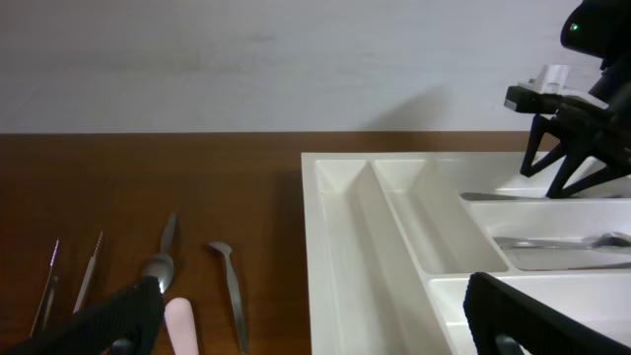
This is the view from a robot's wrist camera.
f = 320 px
Suppose a sheet of paper hides the photo's left half. Would most of the spoon @ (159,267) be hidden?
[A] yes
[B] no

A

Measuring sideways from the spoon @ (159,267), which edge of the frame, left or right, could a ruler reach in the shortest distance?
[A] left
[B] right

A

